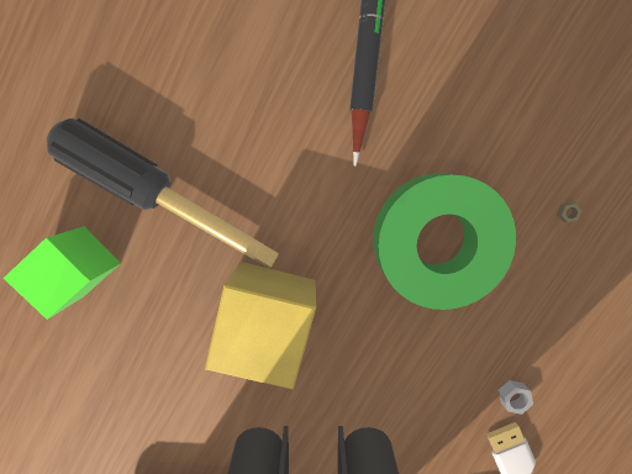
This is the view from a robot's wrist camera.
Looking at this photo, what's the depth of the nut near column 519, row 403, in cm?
approx. 24.5 centimetres
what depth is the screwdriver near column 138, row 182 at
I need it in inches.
approx. 7.7 inches
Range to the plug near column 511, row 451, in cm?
approx. 24.7 centimetres
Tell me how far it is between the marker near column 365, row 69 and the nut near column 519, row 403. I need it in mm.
approx. 214 millimetres
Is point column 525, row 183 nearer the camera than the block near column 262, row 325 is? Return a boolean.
false
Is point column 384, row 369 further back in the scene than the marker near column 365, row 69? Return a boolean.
true
